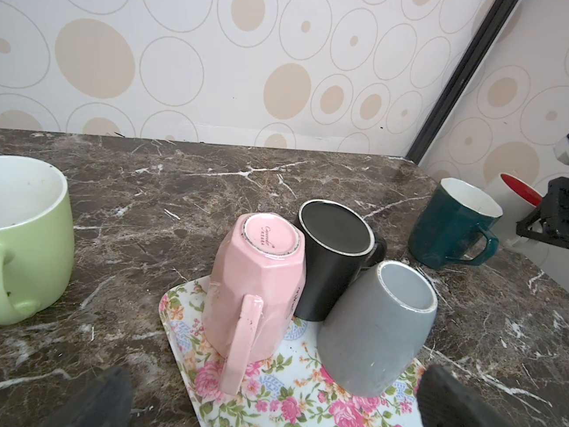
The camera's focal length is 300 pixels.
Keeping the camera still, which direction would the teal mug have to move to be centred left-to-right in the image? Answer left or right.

Left.

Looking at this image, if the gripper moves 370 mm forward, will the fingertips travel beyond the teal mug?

Yes.

